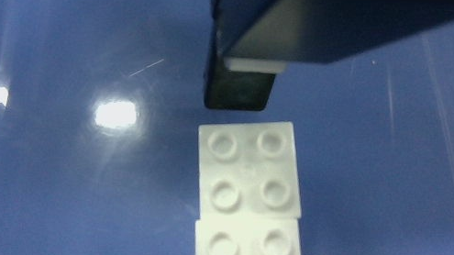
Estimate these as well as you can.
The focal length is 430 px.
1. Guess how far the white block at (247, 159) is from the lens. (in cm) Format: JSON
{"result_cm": 13.7}
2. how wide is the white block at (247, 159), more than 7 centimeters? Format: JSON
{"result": false}
